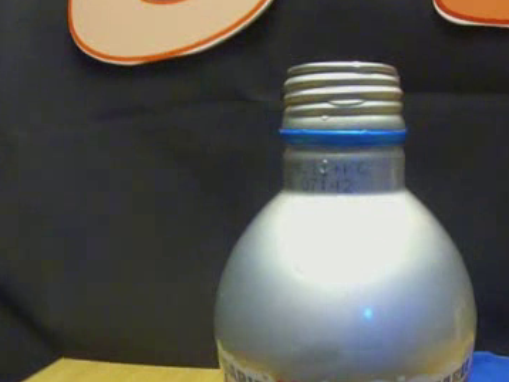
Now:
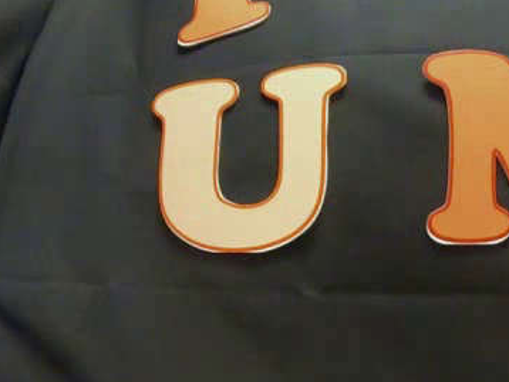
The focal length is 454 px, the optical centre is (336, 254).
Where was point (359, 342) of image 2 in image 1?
hidden
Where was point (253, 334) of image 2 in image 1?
[189, 168]
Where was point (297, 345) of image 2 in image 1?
[253, 179]
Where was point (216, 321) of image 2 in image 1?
[138, 157]
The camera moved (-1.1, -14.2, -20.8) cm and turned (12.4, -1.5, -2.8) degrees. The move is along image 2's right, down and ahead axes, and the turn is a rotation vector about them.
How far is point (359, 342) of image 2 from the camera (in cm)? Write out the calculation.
Same point in image 1: hidden, so can't triangulate
Depth by eye: about 64.0 cm
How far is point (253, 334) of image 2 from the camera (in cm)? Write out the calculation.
Same point in image 1: (189, 168)
Lens distortion: too large to triangulate
Depth by eye: about 65.0 cm
